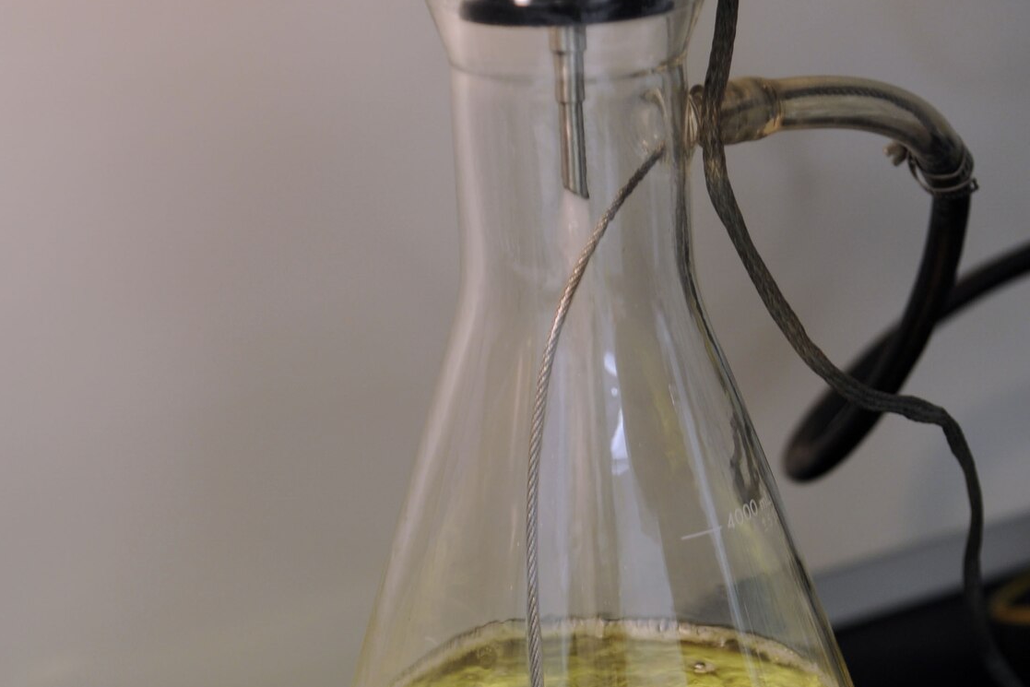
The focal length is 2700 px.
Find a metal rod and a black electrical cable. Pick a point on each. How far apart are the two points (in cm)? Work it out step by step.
Metal rod: at (571, 103), depth ~ 74.2 cm
Black electrical cable: at (829, 367), depth ~ 77.5 cm
Difference in the image plane ~ 10.2 cm
Depth difference = 77.5 - 74.2 = 3.3 cm
Total distance = sqrt(difference in the image plane**2 + depth difference**2) = sqrt(10.2**2 + 3.3**2) = 10.7 cm
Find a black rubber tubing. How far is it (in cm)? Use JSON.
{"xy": [886, 350], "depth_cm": 90.0}
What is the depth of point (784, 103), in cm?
77.8
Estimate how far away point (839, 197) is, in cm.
108.2
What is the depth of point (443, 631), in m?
0.783
